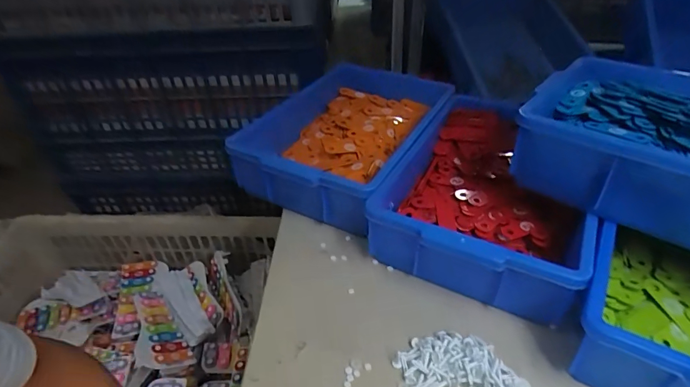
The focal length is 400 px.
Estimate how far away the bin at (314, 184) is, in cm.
69.4
